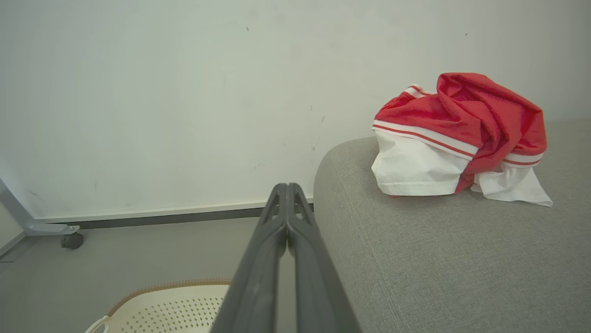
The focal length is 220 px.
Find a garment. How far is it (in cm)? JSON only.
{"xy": [460, 134], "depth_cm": 25.9}
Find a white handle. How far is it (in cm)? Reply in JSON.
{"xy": [103, 320], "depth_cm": 39.6}
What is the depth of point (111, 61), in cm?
56.3
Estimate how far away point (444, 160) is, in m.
0.278
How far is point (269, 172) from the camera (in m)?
0.745
